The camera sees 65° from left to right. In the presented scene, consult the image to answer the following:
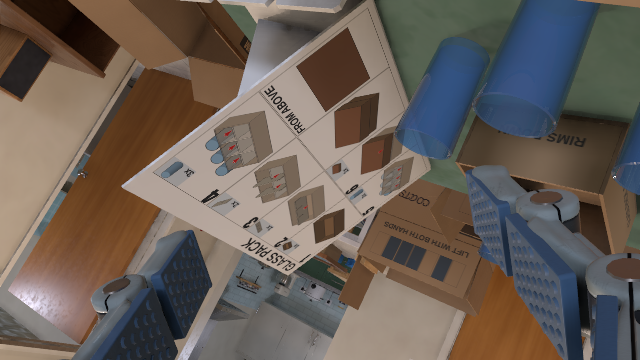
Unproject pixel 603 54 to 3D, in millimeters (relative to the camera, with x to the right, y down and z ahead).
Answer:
(230, -102, 408)

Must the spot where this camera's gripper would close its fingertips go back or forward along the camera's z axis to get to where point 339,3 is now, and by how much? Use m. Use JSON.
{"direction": "forward", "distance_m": 0.206}

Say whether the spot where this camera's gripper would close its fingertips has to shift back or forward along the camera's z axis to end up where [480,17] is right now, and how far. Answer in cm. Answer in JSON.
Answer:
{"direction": "forward", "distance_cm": 26.5}

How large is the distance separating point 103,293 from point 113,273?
12.014ft

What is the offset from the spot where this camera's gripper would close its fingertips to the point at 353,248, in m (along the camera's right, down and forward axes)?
(0.167, 0.328, 2.400)

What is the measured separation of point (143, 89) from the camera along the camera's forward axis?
13.407 ft

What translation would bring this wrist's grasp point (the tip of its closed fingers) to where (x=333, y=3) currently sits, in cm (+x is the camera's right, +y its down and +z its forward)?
(0.6, -15.6, 20.9)

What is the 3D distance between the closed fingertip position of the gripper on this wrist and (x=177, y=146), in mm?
349

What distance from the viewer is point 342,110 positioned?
1.912ft

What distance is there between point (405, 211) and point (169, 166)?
6.199ft

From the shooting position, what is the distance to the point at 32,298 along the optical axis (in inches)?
143.91

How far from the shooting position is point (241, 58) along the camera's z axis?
64.60 inches

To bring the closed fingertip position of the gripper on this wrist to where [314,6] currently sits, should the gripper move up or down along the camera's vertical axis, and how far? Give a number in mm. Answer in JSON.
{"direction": "up", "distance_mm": 157}

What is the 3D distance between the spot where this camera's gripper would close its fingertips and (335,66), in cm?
37.6

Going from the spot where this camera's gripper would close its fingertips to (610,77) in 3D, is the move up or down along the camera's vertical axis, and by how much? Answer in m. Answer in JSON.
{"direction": "up", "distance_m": 0.111}

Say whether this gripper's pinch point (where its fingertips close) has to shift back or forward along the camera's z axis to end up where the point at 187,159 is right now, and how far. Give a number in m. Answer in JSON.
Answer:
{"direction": "forward", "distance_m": 0.335}

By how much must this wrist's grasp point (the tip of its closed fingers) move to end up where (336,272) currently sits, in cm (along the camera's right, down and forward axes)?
(13.9, 77.9, 418.5)

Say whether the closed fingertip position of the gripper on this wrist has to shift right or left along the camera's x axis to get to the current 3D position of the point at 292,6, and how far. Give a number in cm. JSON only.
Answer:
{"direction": "left", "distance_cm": 2.6}

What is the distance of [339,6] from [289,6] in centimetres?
4.8

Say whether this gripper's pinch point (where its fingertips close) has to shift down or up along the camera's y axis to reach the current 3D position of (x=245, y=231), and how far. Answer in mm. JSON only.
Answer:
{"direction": "down", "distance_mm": 46}
